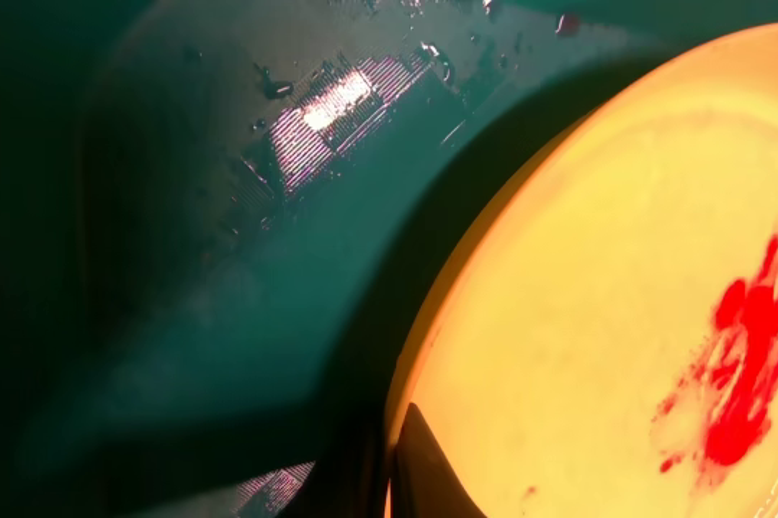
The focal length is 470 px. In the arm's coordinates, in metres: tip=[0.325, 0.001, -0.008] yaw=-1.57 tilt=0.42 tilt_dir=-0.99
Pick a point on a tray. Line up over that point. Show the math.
Tray: pixel (206, 259)
Spot straight below the gripper: (377, 425)
Error right in the picture ≈ -0.030 m
Error up in the picture ≈ 0.037 m
Picture right, in the arm's axes = (cos(yaw), sin(yaw)) = (cos(-1.57), sin(-1.57)) = (0.001, -1.000)
Picture up, in the arm's axes = (-sin(yaw), cos(yaw)) = (1.000, 0.001)
Move = error right × picture right + error up × picture up = -0.030 × (0.001, -1.000) + 0.037 × (1.000, 0.001) = (0.037, 0.030) m
Goal = tip + move = (0.325, 0.001) + (0.037, 0.030) = (0.362, 0.031) m
Distance to move = √(0.037² + 0.030²) = 0.048 m
Lined up before moving (within 0.02 m)? 0.048 ≥ 0.02, so no
